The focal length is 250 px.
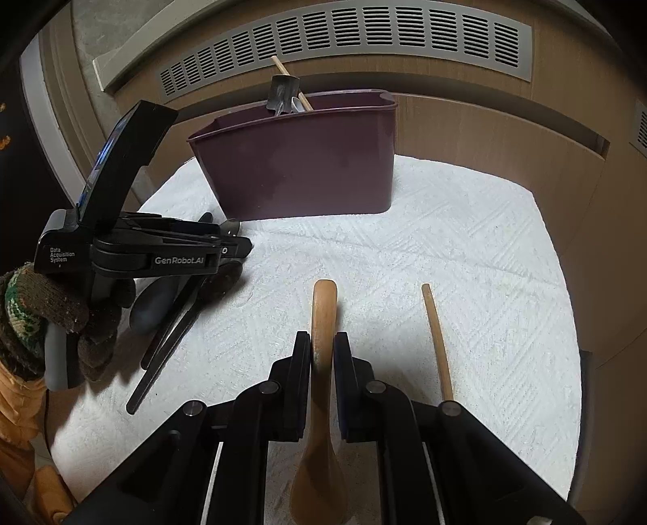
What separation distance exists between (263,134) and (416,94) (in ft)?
0.659

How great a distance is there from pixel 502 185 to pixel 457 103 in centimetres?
11.5

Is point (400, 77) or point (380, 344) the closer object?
point (380, 344)

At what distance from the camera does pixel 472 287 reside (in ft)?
0.529

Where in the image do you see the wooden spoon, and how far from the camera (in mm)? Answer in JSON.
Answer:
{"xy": [322, 388], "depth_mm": 113}

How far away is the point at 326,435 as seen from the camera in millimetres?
102

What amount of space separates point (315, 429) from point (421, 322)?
9.6cm

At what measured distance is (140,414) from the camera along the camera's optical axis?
0.130 m

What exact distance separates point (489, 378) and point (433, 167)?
25.1 cm

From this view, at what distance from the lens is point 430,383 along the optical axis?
128mm

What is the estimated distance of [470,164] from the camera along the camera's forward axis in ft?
0.854

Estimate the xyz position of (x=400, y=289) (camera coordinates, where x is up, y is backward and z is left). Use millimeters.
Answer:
(-11, -172, -56)

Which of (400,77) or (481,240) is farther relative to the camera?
(400,77)

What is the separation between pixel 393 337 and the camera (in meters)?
0.151

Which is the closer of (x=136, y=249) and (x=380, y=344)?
(x=136, y=249)

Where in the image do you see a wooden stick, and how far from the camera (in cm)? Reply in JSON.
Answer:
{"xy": [437, 335], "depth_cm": 14.4}

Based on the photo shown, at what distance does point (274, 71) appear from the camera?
0.819 feet

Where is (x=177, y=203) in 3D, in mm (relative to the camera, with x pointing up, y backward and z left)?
(103, -310, 211)

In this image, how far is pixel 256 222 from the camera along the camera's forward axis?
0.245 meters
